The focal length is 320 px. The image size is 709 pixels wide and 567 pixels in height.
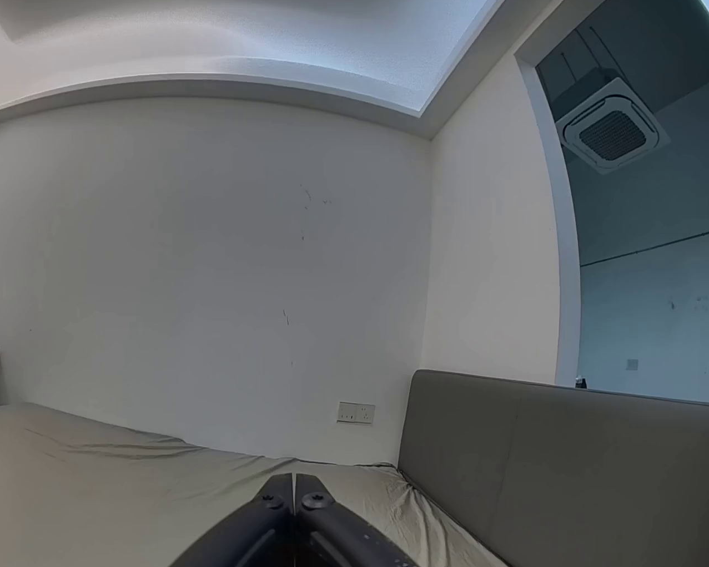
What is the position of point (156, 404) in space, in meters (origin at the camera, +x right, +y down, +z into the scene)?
(-0.882, 0.525, 1.144)

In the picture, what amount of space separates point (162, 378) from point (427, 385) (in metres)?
1.181

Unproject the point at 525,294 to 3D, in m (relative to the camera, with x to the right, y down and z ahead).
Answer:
(0.556, 0.016, 0.943)

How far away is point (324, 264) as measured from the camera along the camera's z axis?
149.2 cm

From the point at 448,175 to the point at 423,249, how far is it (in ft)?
1.382

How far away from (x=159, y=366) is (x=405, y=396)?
1.177 meters

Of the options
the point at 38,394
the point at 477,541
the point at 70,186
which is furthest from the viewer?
the point at 70,186

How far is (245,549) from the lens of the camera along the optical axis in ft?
0.169

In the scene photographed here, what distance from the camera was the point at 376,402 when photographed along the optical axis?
1418 millimetres

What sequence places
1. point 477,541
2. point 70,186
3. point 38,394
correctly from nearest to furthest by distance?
point 477,541
point 38,394
point 70,186

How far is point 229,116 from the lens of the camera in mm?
1536

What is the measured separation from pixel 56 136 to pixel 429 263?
7.789 feet

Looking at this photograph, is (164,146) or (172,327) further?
(164,146)

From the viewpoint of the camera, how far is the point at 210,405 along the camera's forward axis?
121.4cm

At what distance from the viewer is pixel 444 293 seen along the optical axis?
4.749 ft

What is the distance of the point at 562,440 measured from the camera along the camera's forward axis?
57.9 cm

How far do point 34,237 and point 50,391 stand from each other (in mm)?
864

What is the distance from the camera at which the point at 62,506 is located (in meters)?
0.396

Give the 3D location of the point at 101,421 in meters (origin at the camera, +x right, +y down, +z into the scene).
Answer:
(-1.176, 0.610, 1.041)

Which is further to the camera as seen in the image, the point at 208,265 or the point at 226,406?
the point at 208,265

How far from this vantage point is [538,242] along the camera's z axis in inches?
36.31

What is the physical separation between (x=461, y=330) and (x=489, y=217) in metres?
0.473
